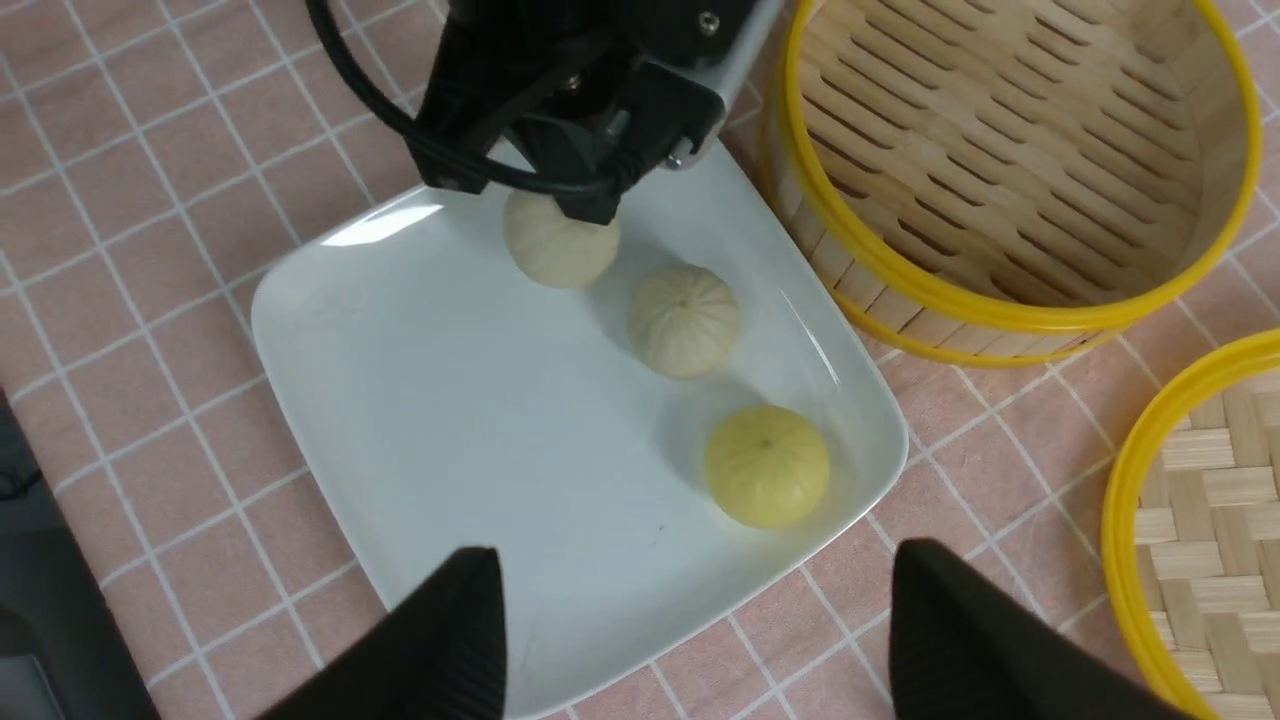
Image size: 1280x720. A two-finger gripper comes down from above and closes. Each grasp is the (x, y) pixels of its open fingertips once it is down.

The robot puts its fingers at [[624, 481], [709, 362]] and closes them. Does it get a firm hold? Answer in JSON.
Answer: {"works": false, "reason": "misses"}

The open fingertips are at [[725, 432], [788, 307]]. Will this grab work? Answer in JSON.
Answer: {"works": false, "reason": "finger_hits_object"}

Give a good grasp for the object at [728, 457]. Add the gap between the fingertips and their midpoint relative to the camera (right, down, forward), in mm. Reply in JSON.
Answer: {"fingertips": [[696, 417], [828, 525]], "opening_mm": 76, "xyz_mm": [46, 42, 409]}

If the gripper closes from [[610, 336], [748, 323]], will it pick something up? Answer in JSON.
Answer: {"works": true}

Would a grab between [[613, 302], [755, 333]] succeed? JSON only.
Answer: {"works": true}

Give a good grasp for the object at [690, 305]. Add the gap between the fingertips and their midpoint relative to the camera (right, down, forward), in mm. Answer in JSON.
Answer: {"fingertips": [[604, 317], [757, 346]], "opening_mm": 73, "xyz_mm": [10, -21, 426]}

